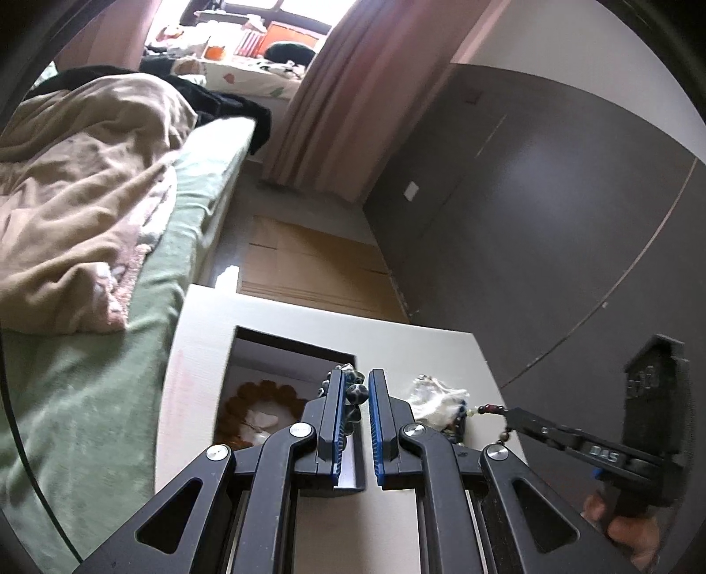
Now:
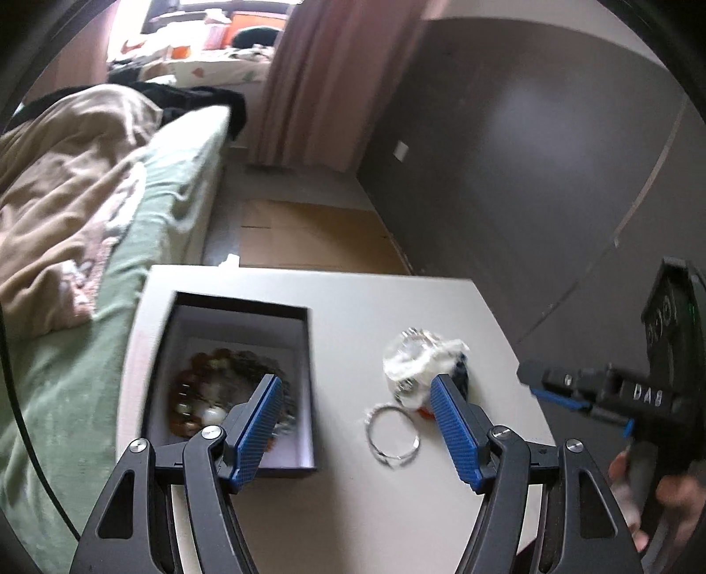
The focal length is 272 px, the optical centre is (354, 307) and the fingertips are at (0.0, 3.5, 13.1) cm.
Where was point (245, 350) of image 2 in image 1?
[286, 383]
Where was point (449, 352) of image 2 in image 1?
[454, 398]
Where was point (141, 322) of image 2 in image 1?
[180, 341]
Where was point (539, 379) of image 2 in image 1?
[522, 424]
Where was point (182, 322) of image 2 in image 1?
[233, 353]
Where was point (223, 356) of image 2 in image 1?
[268, 387]
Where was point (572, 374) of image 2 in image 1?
[548, 426]
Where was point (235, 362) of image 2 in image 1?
[278, 394]
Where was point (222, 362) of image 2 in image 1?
[267, 393]
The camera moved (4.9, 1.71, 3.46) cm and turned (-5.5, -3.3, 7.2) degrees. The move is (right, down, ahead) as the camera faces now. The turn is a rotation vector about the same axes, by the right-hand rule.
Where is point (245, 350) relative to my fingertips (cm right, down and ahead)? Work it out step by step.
In image 1: (286, 383)
Lens distortion: small
With the camera's turn undone = (286, 383) rotated by (5.5, 3.3, -7.2) degrees = (312, 361)
Parallax in x = 312 - 245 = 67 px
Pixels from centre = 312 - 354 = -42 px
Depth = (focal length · move right - pixels from centre · move ahead) / parallax = (272 · 4.9 - (-42) · 3.46) / 67 = (1332.8 - (-145.32)) / 67 = 1478.12 / 67 = 22.1 cm
Right of the camera ≈ -9.6 cm
Down from the camera ≈ 3.8 cm
From the fingertips = (right, down, depth) - fingertips = (-9.6, 3.8, 22.1) - (0.0, 3.5, 13.1) = (-9.6, 0.3, 9.0) cm
Would closing now pinch that exact spot? no
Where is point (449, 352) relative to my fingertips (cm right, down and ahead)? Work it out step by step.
In image 1: (454, 398)
Lens distortion: too large to triangulate
Depth ≈ 25.1 cm
Right of the camera ≈ 9.2 cm
Down from the camera ≈ 4.4 cm
From the fingertips = (right, down, depth) - fingertips = (9.2, 4.4, 25.1) - (0.0, 3.5, 13.1) = (9.2, 0.9, 12.0) cm
Would closing now pinch that exact spot? no
